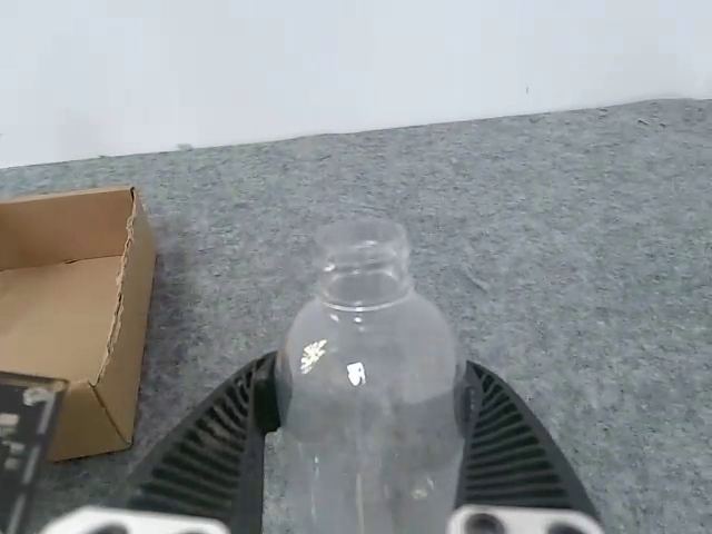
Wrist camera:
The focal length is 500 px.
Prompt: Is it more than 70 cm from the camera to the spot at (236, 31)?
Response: no

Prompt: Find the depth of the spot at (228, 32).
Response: 38.6 cm

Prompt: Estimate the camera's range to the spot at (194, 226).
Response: 35.1 cm

